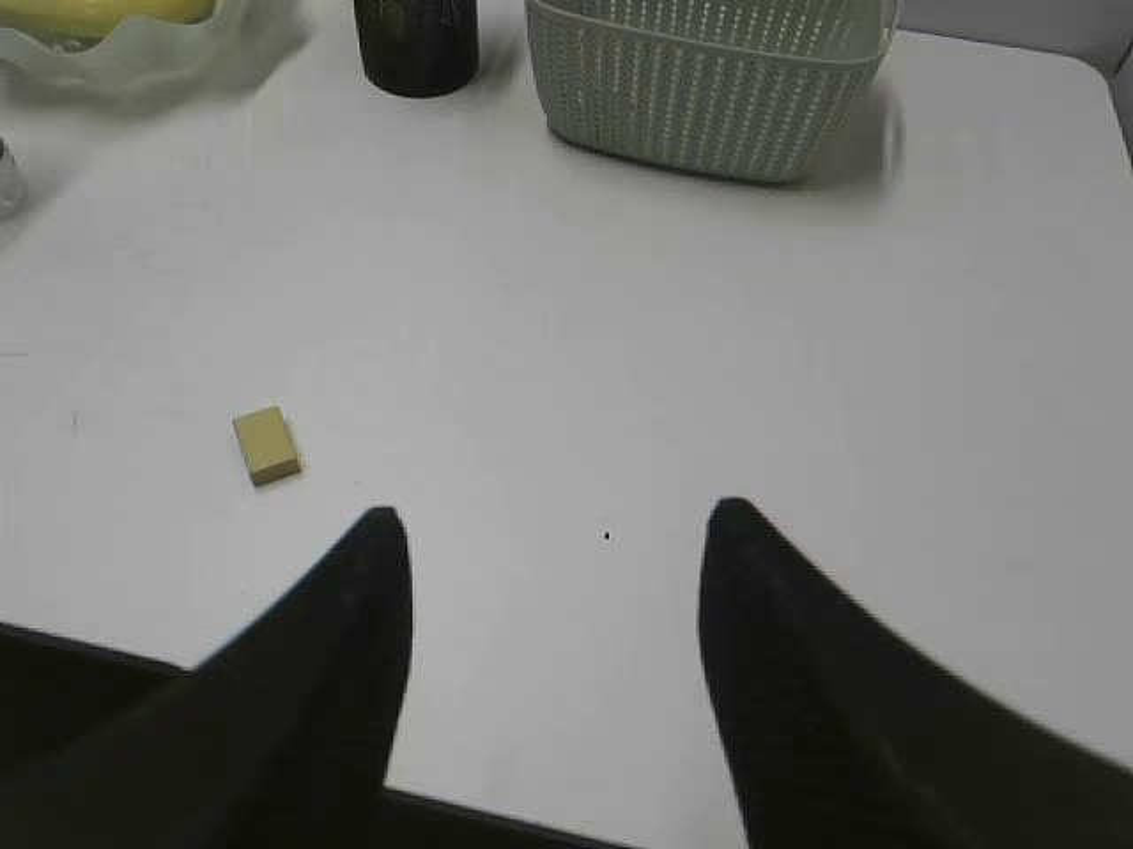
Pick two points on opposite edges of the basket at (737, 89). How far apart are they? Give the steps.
True size ≈ 17.7 cm
Edges: (539, 91), (861, 91)
Size in the image = 861 − 539 = 322 px
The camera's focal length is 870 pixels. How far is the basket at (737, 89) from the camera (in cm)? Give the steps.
Depth = focal length × true size ÷ size in the image = 870 × 17.7 ÷ 322 = 47.8 cm
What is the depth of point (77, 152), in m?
0.504
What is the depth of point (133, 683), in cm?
32.4
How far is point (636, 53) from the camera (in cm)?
45.6
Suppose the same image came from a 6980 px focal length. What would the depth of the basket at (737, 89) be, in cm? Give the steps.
Depth = focal length × true size ÷ size in the image = 6980 × 17.7 ÷ 322 = 383.7 cm
